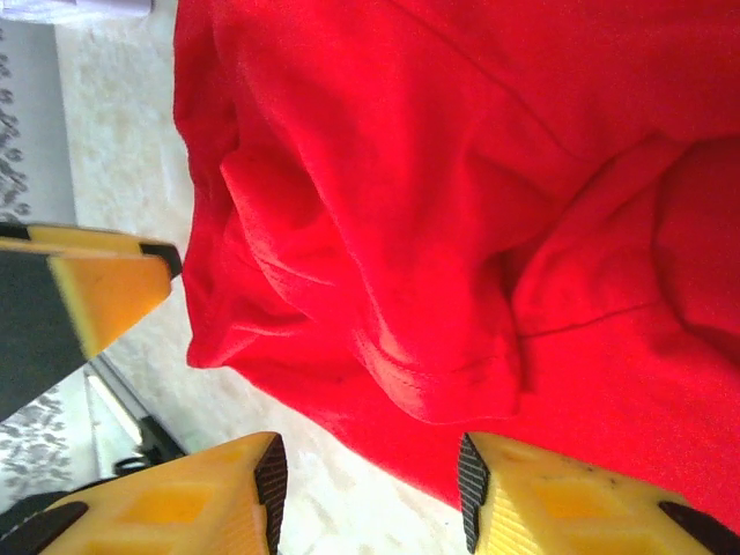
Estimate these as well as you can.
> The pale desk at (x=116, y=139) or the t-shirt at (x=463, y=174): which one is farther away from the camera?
the pale desk
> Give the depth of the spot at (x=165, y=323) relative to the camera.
roughly 378 mm
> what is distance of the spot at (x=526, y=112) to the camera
roughly 132 mm
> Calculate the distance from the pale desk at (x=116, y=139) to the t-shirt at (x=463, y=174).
roughly 355 mm
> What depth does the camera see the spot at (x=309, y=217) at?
roughly 191 mm
